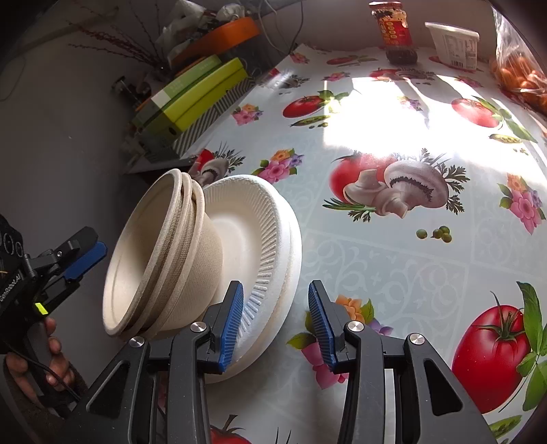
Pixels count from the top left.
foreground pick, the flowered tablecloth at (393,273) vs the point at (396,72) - the flowered tablecloth at (393,273)
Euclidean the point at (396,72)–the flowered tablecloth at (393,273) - 34.5 cm
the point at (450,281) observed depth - 9.0 cm
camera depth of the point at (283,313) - 10.8 cm
